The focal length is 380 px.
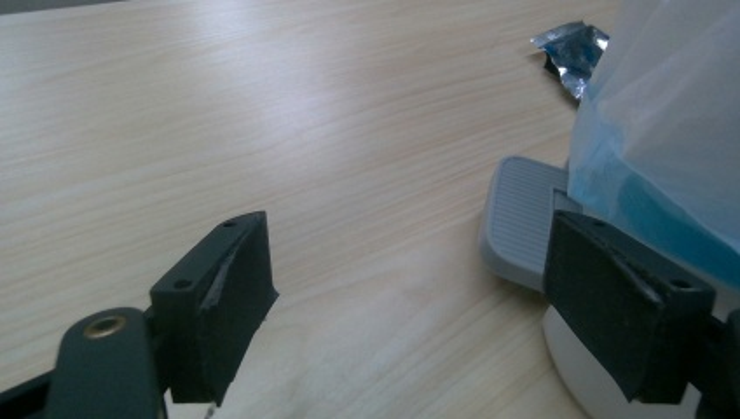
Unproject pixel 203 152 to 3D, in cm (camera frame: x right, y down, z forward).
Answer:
(-9.7, -3.3, 21.9)

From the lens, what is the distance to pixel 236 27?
0.321 metres

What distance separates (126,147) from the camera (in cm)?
21.7

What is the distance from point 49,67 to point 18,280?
18.0 cm

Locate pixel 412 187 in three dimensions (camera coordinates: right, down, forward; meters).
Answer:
(0.024, -0.012, 0.213)

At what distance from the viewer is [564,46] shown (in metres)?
0.307

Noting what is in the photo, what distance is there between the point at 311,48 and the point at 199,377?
290mm

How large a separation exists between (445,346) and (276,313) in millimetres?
73

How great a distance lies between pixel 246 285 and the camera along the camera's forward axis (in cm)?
8.3

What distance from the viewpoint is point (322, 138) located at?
9.22 inches

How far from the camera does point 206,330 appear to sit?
0.219 ft

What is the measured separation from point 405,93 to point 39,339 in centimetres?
24.1

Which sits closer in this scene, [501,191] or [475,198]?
[501,191]

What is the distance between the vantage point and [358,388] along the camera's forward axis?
14.7 cm

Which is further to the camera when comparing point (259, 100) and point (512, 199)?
point (259, 100)

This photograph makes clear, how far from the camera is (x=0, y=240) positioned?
0.565ft

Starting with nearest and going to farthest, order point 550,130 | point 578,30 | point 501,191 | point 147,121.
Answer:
point 501,191 → point 147,121 → point 550,130 → point 578,30
